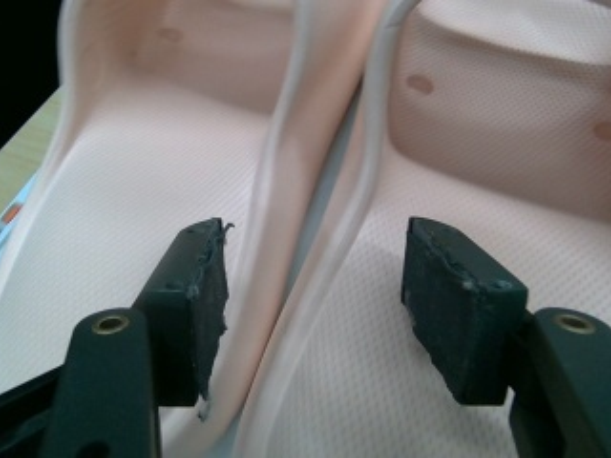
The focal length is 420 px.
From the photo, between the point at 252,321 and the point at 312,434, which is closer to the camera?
the point at 312,434

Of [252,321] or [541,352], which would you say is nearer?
[541,352]

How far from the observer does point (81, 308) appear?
11.6 cm

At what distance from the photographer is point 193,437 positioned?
11.0 centimetres

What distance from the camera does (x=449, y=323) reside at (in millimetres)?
78

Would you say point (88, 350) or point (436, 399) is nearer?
point (88, 350)

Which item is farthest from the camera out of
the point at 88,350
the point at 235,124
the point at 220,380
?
the point at 235,124

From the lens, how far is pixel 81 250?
0.409 feet

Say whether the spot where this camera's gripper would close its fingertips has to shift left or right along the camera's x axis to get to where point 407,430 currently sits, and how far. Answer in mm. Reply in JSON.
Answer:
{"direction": "right", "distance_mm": 22}

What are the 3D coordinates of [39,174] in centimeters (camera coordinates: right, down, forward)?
(-9.4, -1.9, 14.0)

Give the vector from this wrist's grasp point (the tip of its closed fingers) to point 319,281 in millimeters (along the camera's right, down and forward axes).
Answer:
(2, 8, 5)

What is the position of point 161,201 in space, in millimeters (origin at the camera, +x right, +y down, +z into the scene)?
(-47, -9, 133)

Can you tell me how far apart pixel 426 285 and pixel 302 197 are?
6.7 cm

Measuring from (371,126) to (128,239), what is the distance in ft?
0.266

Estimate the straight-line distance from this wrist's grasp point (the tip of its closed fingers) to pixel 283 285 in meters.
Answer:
0.026

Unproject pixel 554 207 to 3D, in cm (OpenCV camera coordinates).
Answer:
(7.6, -0.7, 13.2)

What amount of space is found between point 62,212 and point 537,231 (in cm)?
14.9

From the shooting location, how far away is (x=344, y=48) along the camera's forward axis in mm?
154

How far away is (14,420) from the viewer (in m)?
0.060

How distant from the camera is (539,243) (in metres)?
0.125

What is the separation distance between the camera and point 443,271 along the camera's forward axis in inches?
3.10

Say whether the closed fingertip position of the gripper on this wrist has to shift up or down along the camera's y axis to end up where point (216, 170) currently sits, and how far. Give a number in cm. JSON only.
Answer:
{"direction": "up", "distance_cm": 2.6}

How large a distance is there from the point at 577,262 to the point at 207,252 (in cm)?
10.3

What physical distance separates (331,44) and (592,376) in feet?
0.407

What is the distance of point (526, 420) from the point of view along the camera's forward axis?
0.228 ft

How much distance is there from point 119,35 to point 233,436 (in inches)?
5.95

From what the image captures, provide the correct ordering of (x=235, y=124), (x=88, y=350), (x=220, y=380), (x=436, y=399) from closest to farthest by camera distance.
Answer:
1. (x=88, y=350)
2. (x=436, y=399)
3. (x=220, y=380)
4. (x=235, y=124)
